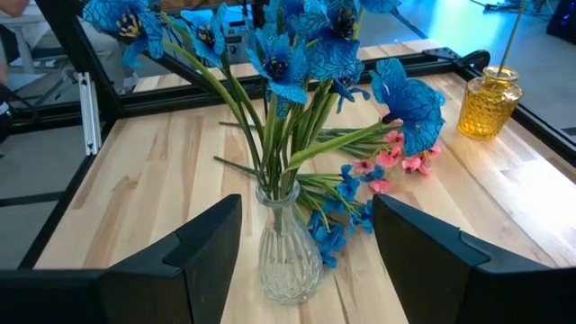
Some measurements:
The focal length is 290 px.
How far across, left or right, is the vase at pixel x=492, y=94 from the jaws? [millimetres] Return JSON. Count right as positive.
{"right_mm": 290}
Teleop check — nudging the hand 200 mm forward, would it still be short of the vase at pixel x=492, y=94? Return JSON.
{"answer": true}
